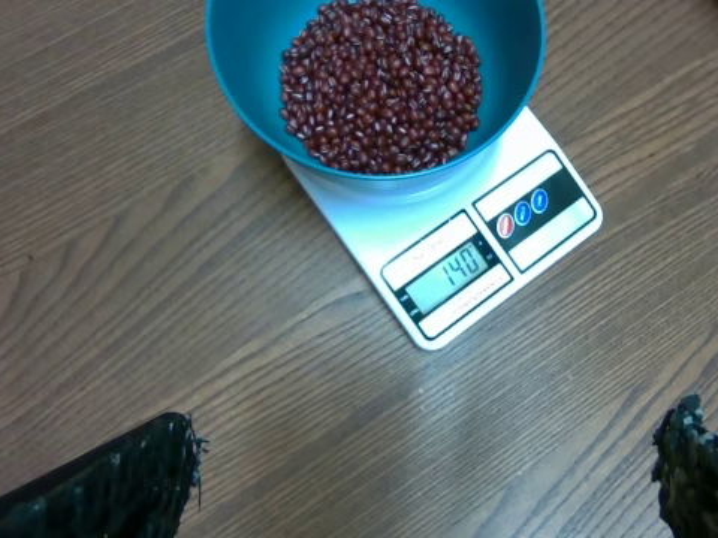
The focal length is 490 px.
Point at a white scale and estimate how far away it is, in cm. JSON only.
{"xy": [455, 233], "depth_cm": 30.6}
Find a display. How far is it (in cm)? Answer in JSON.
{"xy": [455, 271], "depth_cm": 30.4}
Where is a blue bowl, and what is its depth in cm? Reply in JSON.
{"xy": [253, 27], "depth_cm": 26.2}
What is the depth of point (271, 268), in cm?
31.3
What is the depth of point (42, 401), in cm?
28.8
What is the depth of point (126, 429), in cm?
28.8
